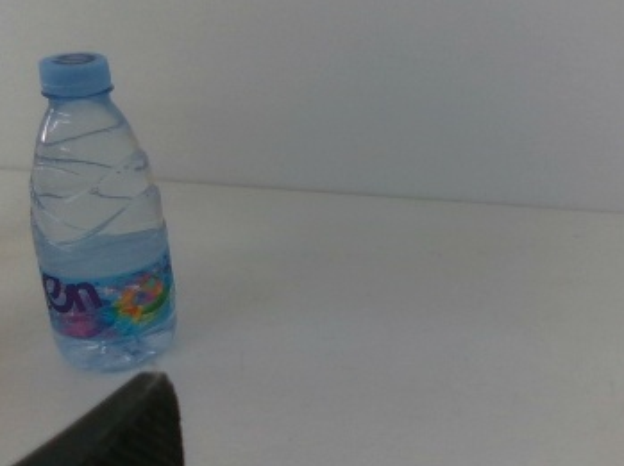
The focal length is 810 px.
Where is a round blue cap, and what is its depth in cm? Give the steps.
Position in the image: (74, 72)
Opposite edges: (40, 78), (109, 72)
Apparent size = √((109 − 40)² + (78 − 72)²) = 69 px
Actual size ≈ 3.1 cm
Depth = focal length × actual size ÷ apparent size = 810 × 3.1 ÷ 69 = 36.4 cm
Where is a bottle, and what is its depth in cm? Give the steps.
Position in the image: (93, 193)
Opposite edges: (66, 53), (125, 369)
Apparent size = √((125 − 66)² + (369 − 53)²) = 321 px
Actual size ≈ 16.8 cm
Depth = focal length × actual size ÷ apparent size = 810 × 16.8 ÷ 321 = 42.4 cm
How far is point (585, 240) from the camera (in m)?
0.602
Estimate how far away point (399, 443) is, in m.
0.393
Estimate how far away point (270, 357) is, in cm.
45.6
